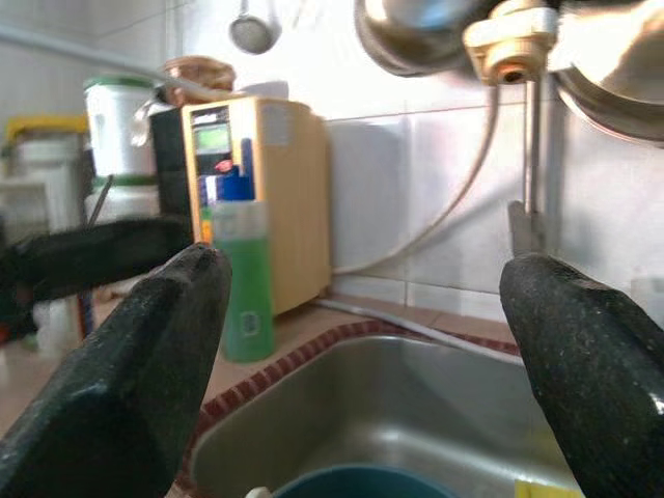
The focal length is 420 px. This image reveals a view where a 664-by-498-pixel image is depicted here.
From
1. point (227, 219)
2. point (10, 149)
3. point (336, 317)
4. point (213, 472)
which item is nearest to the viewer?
point (213, 472)

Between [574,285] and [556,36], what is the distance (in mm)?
287

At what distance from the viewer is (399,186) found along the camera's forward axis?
0.60 m

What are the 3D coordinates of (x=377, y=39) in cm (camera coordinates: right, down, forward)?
(5.1, -23.1, 47.5)

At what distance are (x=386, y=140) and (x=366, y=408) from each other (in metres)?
0.37

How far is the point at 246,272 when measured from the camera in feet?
1.42

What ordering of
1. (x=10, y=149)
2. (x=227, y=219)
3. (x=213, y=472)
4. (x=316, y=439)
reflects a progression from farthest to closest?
(x=10, y=149)
(x=316, y=439)
(x=227, y=219)
(x=213, y=472)

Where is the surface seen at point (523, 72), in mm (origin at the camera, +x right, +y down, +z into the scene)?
(143, -128, 312)

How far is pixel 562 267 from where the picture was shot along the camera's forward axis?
8.6 centimetres

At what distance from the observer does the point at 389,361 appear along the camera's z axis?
0.53 meters

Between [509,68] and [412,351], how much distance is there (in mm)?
342

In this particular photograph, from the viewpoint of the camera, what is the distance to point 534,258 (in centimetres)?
9.4

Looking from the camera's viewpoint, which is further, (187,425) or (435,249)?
(435,249)

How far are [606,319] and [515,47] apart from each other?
29.4 centimetres

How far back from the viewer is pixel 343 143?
636mm

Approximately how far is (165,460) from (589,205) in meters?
0.52

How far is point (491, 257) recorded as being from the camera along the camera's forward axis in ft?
1.77

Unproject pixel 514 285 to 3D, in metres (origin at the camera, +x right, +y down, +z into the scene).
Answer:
(0.041, 0.010, 0.095)

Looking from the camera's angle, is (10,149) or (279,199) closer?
(279,199)

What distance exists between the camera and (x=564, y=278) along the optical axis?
3.16 inches

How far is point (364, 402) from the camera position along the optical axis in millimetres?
536

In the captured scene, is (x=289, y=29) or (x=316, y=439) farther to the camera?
(x=289, y=29)

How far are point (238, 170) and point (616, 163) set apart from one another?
0.41m
